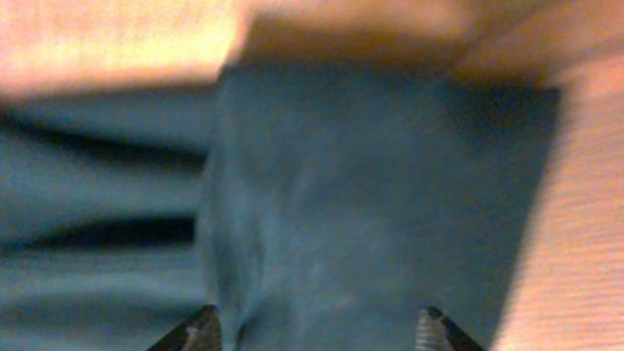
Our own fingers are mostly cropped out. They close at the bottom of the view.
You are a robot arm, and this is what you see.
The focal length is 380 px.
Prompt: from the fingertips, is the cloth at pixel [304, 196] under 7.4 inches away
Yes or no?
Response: Yes

